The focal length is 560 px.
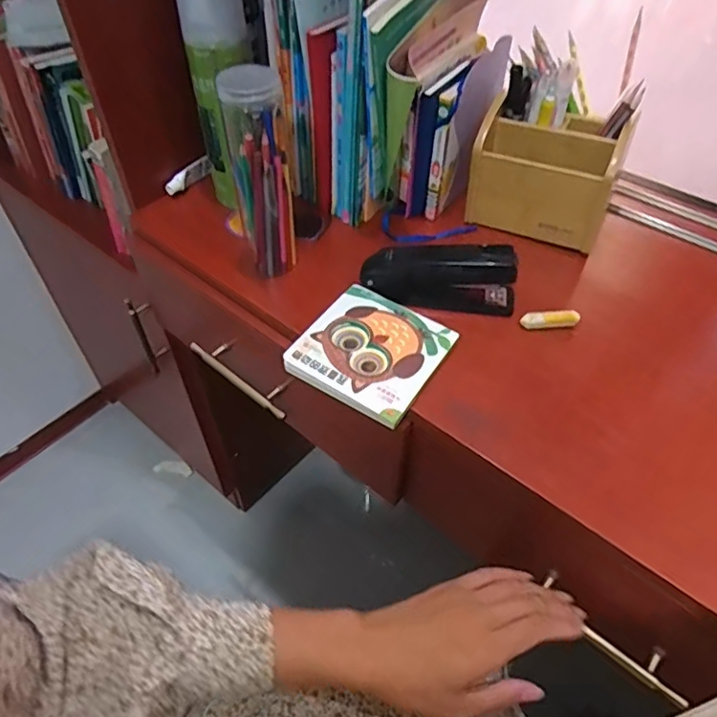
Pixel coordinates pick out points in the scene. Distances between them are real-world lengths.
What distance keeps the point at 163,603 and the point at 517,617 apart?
25.7cm

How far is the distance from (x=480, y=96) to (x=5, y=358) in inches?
50.60

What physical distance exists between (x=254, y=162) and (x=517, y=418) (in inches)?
13.11

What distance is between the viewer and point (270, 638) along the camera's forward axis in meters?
0.400

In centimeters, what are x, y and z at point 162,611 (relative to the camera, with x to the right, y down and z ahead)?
(-13.3, 17.2, 38.2)

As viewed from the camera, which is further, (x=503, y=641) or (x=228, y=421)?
(x=228, y=421)

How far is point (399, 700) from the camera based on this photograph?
406 millimetres

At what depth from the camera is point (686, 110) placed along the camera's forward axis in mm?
1748

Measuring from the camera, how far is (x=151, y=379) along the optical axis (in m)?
1.386

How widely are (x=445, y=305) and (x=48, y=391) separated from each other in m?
1.331

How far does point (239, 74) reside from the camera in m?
0.487

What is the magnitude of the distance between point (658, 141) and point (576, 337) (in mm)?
1637

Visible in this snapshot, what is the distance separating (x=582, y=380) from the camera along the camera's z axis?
20.55 inches

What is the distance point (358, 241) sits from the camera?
67.6cm

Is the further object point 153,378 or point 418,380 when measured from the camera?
point 153,378

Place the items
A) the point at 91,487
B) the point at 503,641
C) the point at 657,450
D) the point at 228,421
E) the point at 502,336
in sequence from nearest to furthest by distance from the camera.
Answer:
the point at 503,641
the point at 657,450
the point at 502,336
the point at 228,421
the point at 91,487

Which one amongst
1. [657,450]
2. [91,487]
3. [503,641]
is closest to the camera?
[503,641]

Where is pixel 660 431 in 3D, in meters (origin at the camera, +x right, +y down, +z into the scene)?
(0.264, 0.064, 0.493)

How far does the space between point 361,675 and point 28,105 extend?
847mm

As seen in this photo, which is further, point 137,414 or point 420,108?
point 137,414

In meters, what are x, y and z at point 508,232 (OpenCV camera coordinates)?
(0.174, -0.147, 0.656)

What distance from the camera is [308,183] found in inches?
26.99

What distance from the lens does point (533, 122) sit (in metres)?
0.604
